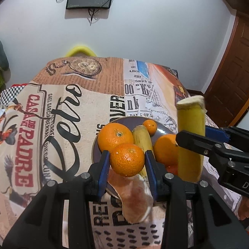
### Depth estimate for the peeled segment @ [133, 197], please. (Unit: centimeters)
approx. 13.9 centimeters

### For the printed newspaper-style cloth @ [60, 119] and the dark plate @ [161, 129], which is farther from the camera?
the dark plate

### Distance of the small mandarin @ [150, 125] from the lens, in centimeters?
approx. 24.6 centimeters

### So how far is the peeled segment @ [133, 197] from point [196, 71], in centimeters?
approx. 199.8 centimeters

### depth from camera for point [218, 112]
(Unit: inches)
approx. 60.1 inches

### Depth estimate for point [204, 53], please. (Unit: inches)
approx. 48.8 inches

